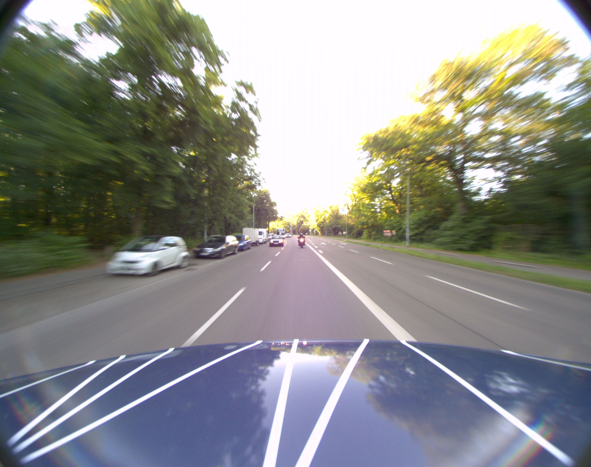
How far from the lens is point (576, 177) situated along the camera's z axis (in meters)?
7.96

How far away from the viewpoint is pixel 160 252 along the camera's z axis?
8181 millimetres

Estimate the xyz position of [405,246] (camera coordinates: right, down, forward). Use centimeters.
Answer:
(1197, 118, 2285)

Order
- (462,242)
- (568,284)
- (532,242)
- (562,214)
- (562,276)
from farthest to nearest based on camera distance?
(462,242), (532,242), (562,214), (562,276), (568,284)

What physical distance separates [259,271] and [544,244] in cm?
1592

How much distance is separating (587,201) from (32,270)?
21.5 meters

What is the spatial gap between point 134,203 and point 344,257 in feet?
43.5

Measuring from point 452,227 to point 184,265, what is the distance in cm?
1893

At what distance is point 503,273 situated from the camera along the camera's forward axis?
8.10 metres

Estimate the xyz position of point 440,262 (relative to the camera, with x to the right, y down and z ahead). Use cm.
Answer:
(785, 148, 1133)

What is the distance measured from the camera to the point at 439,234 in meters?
19.3

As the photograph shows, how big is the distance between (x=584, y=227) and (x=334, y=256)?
38.1 feet

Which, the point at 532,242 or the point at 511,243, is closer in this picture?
the point at 532,242

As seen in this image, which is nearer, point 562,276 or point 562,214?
point 562,276

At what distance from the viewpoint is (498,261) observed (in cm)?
1198

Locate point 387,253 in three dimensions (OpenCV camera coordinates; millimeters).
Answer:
(7315, 1425, 16623)

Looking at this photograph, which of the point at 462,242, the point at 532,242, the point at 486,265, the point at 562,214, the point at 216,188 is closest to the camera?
the point at 562,214

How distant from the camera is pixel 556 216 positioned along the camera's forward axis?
881cm

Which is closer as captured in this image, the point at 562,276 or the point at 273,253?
the point at 562,276

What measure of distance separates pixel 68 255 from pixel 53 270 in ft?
2.51

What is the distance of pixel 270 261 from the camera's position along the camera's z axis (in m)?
12.7

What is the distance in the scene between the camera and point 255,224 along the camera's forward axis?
5367 cm

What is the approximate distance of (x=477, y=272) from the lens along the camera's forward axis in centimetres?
883
